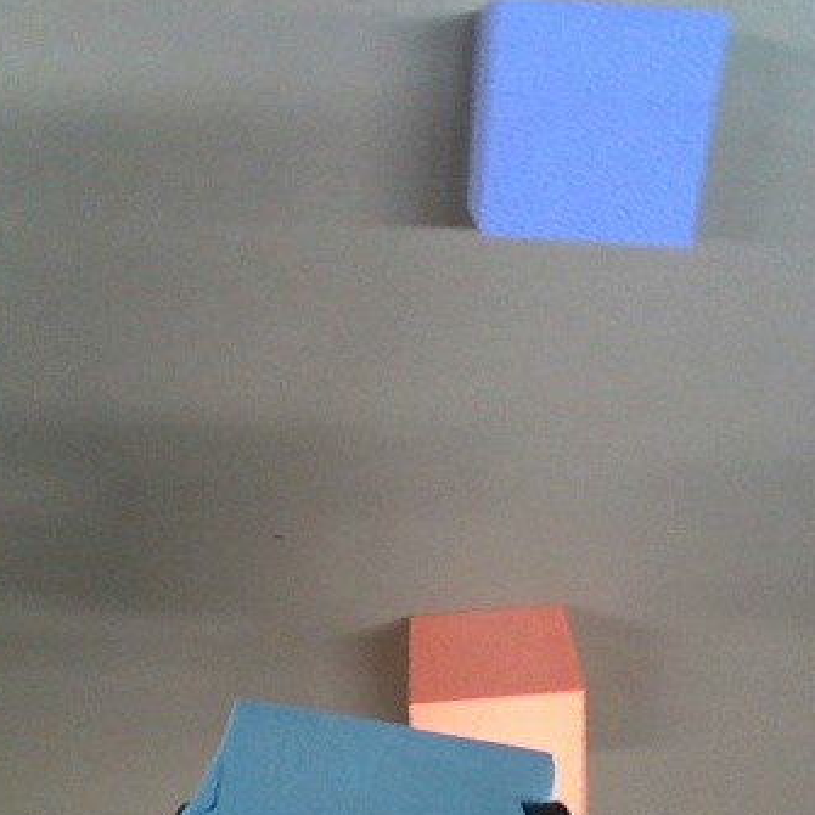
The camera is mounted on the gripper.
How far does the blue block located at (592, 120) lie from the point of view of this shot (cm)? Answer: 24.5 cm
How far does the orange block located at (495, 675) lie from the point of view of this shot (cm)? Answer: 34.3 cm
Find the true width of the blue block located at (592, 120). Report lengths in cm. Answer: 6.2 cm
